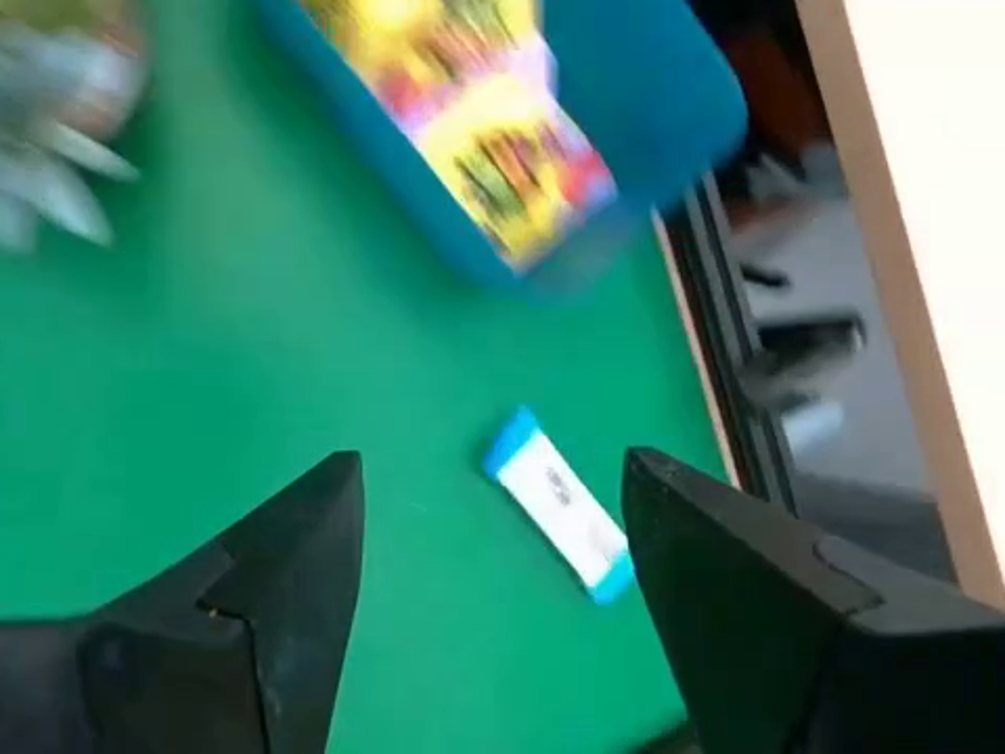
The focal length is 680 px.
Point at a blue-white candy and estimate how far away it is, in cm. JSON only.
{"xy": [557, 499], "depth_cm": 30.8}
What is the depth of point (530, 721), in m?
0.313
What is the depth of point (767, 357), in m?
0.324
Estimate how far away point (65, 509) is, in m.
0.258
